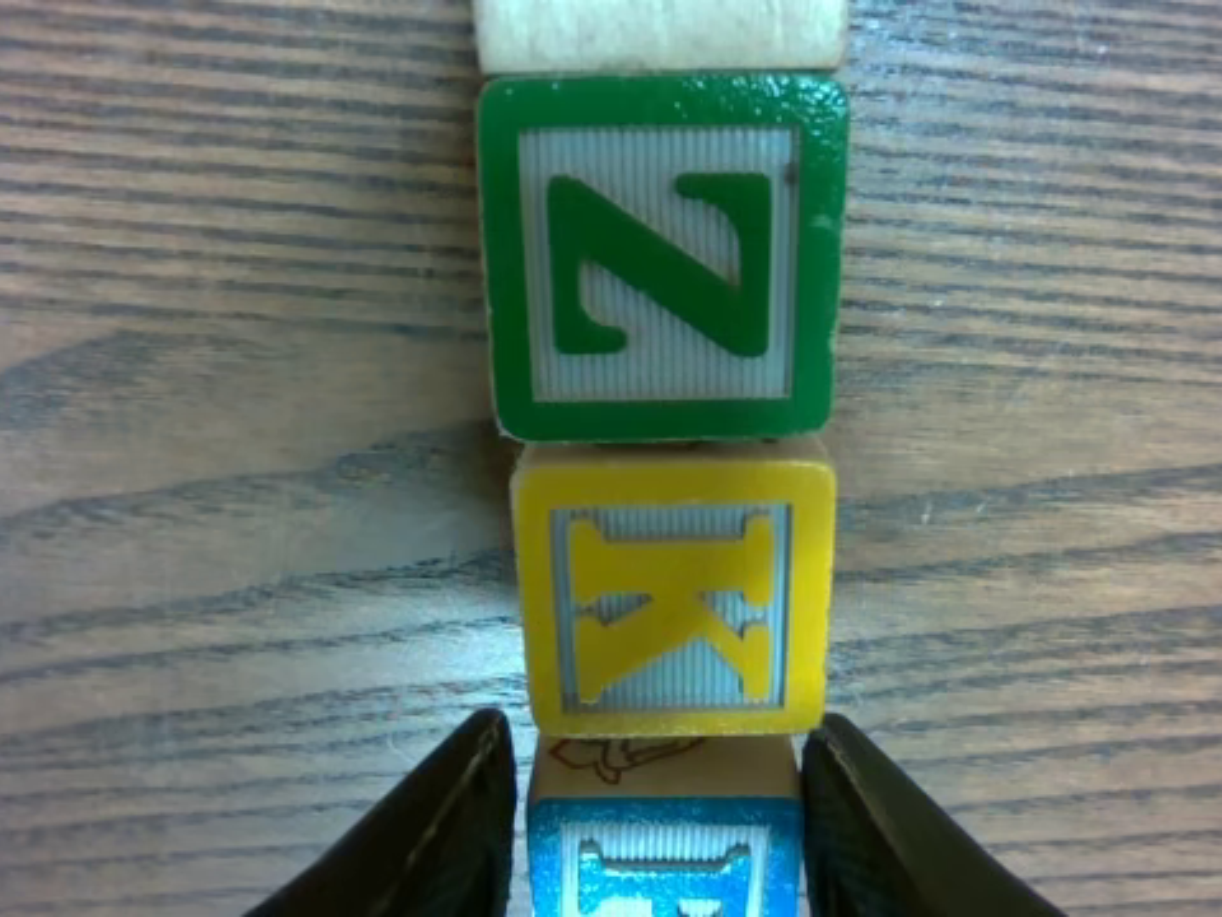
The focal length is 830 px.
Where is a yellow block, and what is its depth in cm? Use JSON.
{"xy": [670, 533], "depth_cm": 7.7}
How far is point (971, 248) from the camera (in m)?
0.10
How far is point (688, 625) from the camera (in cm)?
8.1
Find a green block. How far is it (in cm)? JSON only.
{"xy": [658, 177], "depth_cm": 6.7}
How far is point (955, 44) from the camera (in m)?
0.09
